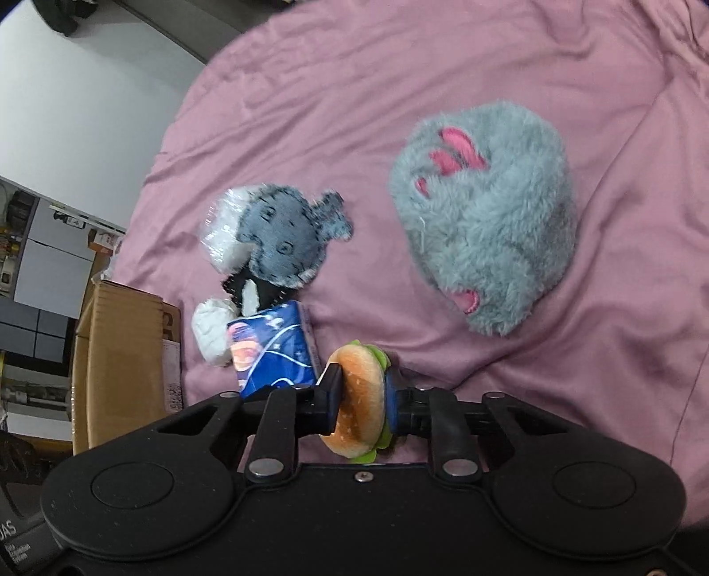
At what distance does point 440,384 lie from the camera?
154mm

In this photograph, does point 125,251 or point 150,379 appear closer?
point 150,379

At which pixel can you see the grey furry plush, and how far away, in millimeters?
(482, 212), 113 millimeters

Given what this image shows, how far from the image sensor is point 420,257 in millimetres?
134

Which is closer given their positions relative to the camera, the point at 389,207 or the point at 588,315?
the point at 588,315

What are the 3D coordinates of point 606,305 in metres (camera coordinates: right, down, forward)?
(0.113, 0.006, 0.124)

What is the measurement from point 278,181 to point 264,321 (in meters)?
0.125

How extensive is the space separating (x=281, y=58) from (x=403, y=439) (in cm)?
43.9

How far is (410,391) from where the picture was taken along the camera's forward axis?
0.103 m

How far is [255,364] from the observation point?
188 mm

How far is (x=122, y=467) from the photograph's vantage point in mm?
46

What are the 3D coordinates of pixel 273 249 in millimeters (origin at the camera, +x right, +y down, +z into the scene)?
(-55, -26, 195)

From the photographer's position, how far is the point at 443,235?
0.119 m

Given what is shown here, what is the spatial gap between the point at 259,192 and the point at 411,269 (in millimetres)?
108

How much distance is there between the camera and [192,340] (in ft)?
0.917

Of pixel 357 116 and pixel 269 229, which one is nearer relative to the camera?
pixel 269 229

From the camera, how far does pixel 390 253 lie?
187 millimetres

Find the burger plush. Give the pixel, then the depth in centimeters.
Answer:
(360, 398), 12.7 centimeters

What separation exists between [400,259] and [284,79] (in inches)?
11.27
